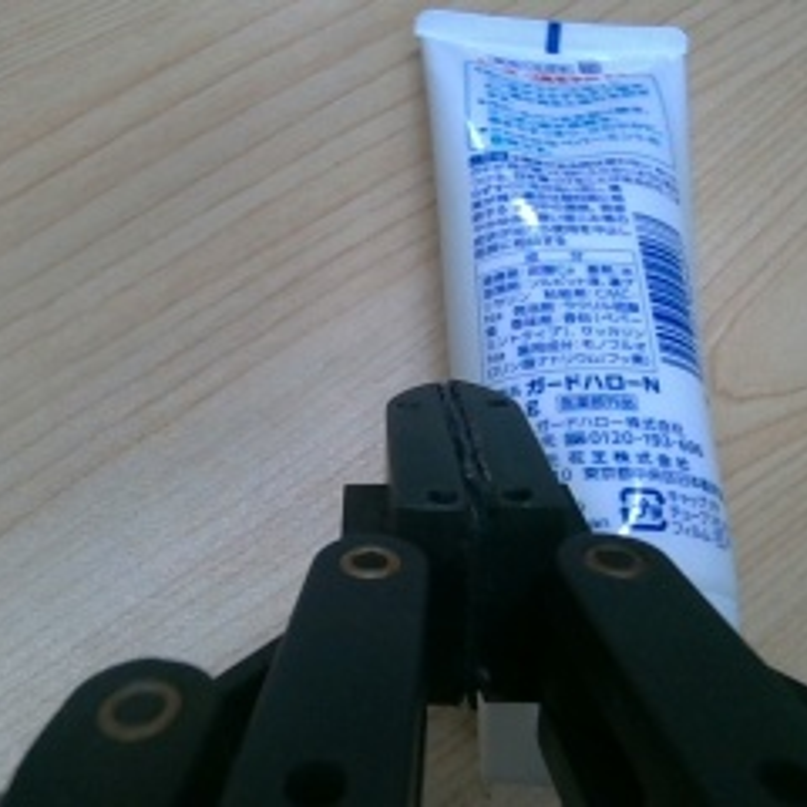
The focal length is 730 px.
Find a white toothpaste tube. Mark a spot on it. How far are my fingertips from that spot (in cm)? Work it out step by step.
Where the fingertips would meet: at (432, 452), depth ≈ 11.4 cm
White toothpaste tube: at (556, 92), depth ≈ 14.8 cm
Ahead = object depth − fingertip depth = 14.8 − 11.4 = 3.4 cm
Right of the fingertips ≈ 2.8 cm
Down from the fingertips ≈ -7.1 cm
Distance = √(ahead² + right² + down²) = √(3.4² + 2.8² + (-7.1)²) = 8.4 cm
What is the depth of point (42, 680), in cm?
12.6
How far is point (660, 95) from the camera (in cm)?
15.0
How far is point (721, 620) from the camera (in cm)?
6.3
